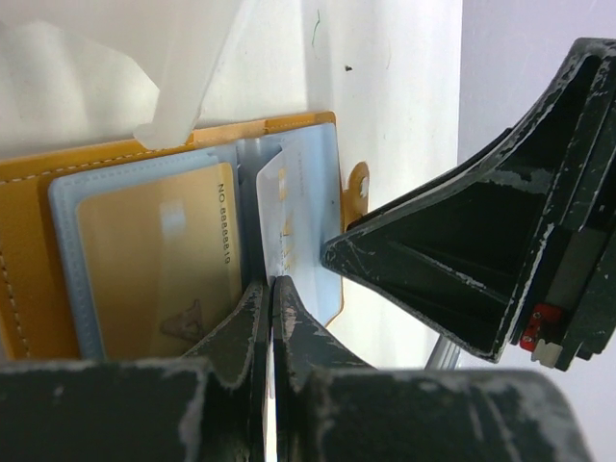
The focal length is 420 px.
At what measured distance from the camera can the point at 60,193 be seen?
7.9 centimetres

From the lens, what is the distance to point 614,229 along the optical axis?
0.382ft

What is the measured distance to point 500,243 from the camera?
0.478 ft

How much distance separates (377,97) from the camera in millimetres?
257

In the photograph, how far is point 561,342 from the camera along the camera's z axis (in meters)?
0.131

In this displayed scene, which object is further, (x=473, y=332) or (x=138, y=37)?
(x=473, y=332)

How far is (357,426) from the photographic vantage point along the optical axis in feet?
0.100

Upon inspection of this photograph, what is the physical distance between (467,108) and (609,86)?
1.635 feet

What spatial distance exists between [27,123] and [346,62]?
166mm

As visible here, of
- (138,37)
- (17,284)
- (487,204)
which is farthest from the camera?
(487,204)

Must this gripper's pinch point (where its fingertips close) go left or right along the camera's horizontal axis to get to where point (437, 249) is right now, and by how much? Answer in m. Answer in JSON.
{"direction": "right", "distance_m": 0.061}

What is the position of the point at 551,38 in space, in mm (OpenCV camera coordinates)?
(283, -226, 505)

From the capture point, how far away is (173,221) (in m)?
0.105

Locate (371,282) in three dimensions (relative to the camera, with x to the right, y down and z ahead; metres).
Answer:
(0.026, 0.021, 0.174)

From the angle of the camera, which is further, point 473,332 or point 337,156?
point 337,156

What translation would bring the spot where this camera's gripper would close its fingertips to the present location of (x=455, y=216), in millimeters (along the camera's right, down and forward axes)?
(65, -24, 2)

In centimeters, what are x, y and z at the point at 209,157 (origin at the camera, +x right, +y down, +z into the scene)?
(-2.8, -2.1, 11.7)

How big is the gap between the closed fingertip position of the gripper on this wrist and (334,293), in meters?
0.067

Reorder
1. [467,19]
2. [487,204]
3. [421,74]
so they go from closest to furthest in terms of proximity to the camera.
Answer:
[487,204], [421,74], [467,19]

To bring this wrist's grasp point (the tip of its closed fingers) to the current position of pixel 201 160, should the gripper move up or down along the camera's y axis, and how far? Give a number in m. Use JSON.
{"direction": "up", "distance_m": 0.039}

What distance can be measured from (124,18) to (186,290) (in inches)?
2.71

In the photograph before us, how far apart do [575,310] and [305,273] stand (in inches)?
3.69

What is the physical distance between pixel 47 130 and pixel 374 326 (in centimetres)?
24.6

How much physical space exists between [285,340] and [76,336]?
0.046 m

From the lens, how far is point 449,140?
46.6 cm

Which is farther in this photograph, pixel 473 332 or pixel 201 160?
pixel 473 332

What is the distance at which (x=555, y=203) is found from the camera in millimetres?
121
